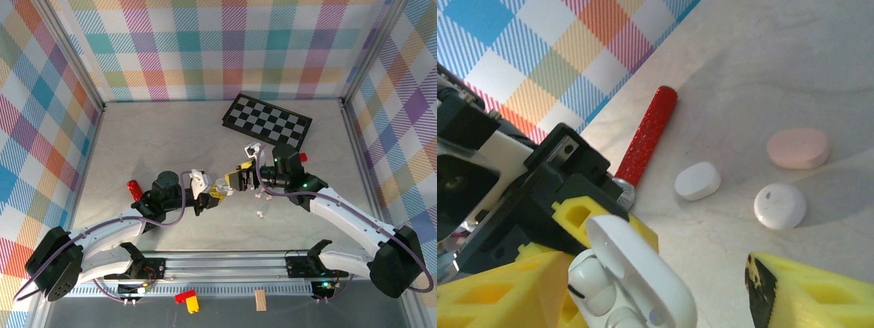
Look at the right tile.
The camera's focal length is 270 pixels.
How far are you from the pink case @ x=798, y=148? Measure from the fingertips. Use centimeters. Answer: 24.5 centimeters.
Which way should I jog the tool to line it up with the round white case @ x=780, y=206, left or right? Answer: Right.
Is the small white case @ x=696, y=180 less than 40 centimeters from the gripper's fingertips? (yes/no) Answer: Yes.
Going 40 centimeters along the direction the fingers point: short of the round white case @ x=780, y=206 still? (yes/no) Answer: No.
